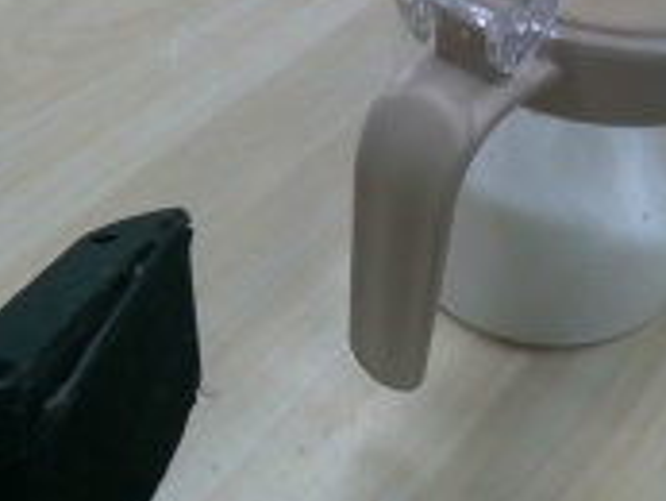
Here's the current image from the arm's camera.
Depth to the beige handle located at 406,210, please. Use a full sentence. The range from the camera to the beige handle located at 406,210 is 13.0 cm.
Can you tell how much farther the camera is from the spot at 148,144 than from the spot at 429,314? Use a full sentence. Depth-wise, the spot at 148,144 exceeds the spot at 429,314 by 9.0 cm.
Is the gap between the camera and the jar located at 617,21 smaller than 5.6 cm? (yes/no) No
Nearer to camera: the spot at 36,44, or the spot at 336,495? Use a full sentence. Of the spot at 36,44 and the spot at 336,495, the camera is closer to the spot at 336,495.
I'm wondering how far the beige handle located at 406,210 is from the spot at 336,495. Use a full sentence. In the real scene, the spot at 336,495 and the beige handle located at 406,210 are separated by 7.7 cm, point to point.
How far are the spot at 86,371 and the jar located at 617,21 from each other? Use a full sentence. distance from the spot at 86,371 to the jar located at 617,21 is roughly 9.4 cm
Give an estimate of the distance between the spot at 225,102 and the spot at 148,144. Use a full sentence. The spot at 225,102 and the spot at 148,144 are 2.6 cm apart.
